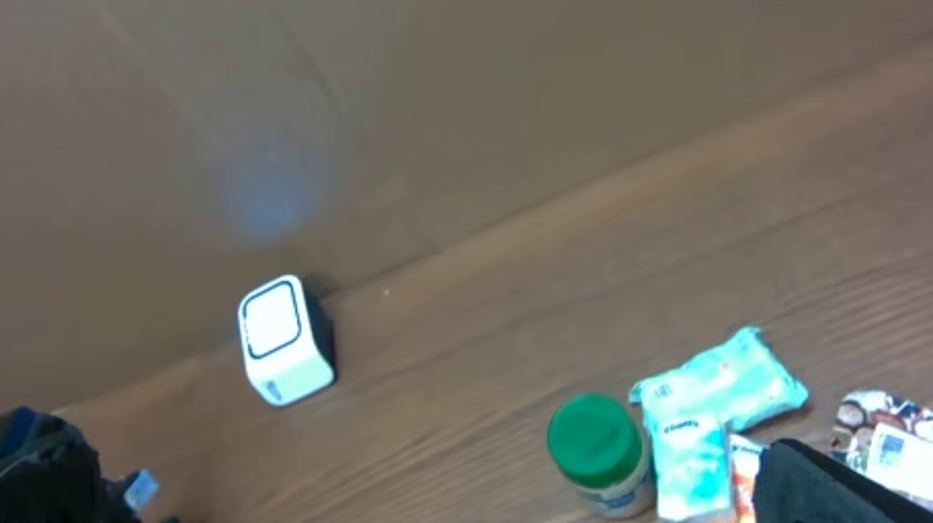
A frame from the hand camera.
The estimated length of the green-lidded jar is 101 mm.
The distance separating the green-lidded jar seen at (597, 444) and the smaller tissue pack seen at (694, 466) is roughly 68 mm.
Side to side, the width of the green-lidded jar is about 62 mm.
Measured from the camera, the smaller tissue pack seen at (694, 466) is 469 mm away.
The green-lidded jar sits 481 mm from the camera.
